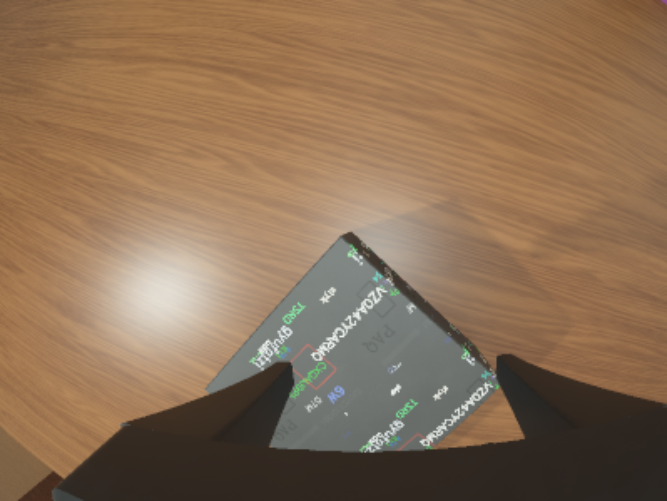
- Which is the far one, point (253, 269) or the box at (363, 359)?
[A] point (253, 269) [B] the box at (363, 359)
- A
- What's the range from the camera to point (530, 231)?
[A] 24.3 cm [B] 48.9 cm [C] 12.0 cm [D] 6.0 cm
- A
- Say whether point (20, 423) is located less than 60 cm from the camera that shot this.
[A] Yes [B] No
- A
- Between point (303, 381) and point (221, 271), which is at greater depth?
[A] point (303, 381) [B] point (221, 271)
- B
- From the camera's point of view, how much farther is point (604, 209) than point (465, 354)?
[A] 3.1 cm [B] 6.3 cm [C] 4.5 cm [D] 2.2 cm
- C
- what's the real distance the box at (363, 359) to point (221, 271)
[A] 4.2 cm [B] 7.6 cm [C] 24.5 cm [D] 13.6 cm
- D
- What is the true 3D distance from point (465, 354) to point (303, 381)?
[A] 13.9 cm [B] 9.2 cm [C] 6.1 cm [D] 4.1 cm
- B
